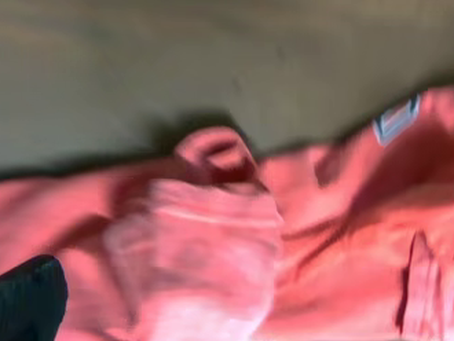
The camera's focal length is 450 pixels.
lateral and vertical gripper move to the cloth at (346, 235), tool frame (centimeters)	right 4 and down 12
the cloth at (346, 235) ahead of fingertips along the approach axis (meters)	0.15
